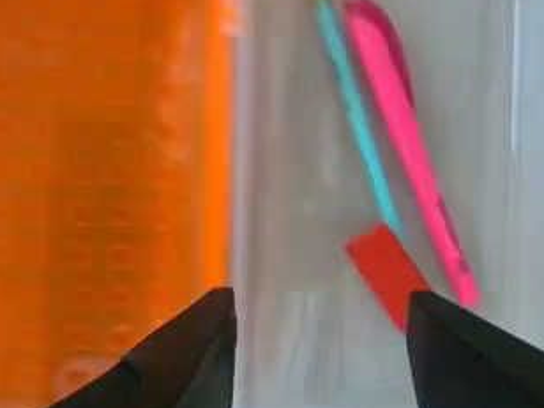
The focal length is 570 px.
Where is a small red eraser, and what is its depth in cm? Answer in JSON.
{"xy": [389, 271], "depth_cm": 23.9}
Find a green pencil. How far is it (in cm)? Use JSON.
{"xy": [352, 106], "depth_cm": 24.5}
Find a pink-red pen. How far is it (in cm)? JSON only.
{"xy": [414, 143], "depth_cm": 23.6}
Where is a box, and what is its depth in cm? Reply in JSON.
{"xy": [521, 106], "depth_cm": 25.5}
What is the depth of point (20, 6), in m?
0.234
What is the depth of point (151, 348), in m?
0.078
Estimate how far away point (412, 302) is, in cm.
10.2
